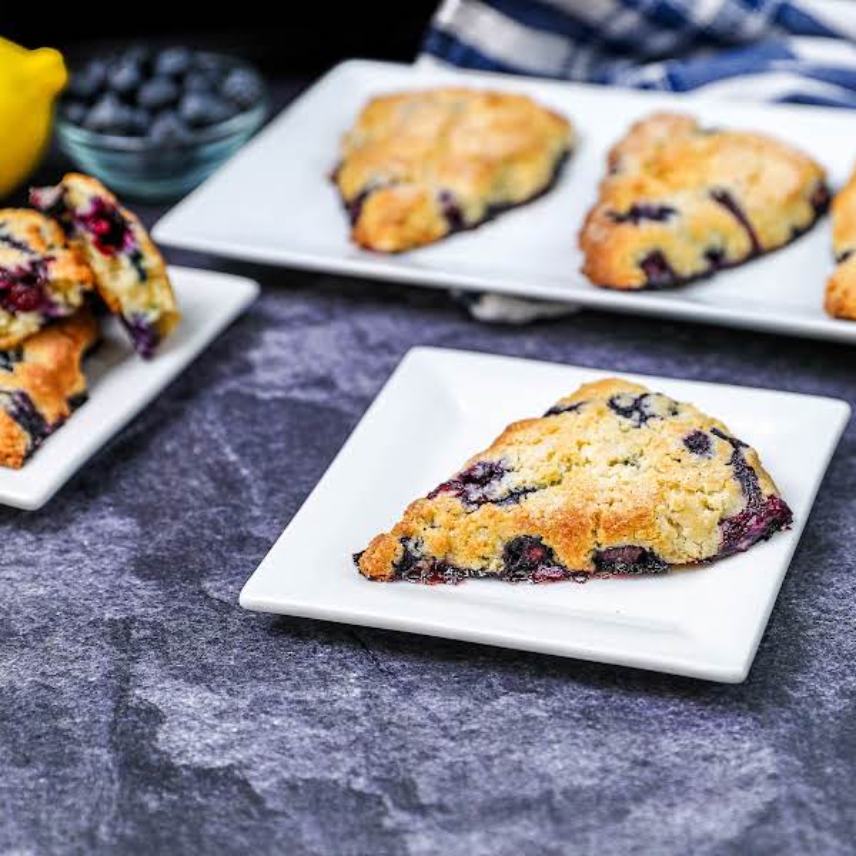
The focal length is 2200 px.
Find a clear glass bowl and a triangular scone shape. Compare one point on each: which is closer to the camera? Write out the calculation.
Clear glass bowl: at (161, 160), depth: about 92.9 cm
Triangular scone shape: at (587, 498), depth: about 67.0 cm
Depths: 67.0 < 92.9
Closer: triangular scone shape
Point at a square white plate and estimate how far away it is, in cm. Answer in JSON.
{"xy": [539, 614], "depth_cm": 65.4}
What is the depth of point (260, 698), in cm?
65.2
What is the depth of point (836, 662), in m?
0.656
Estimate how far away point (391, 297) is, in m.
0.863
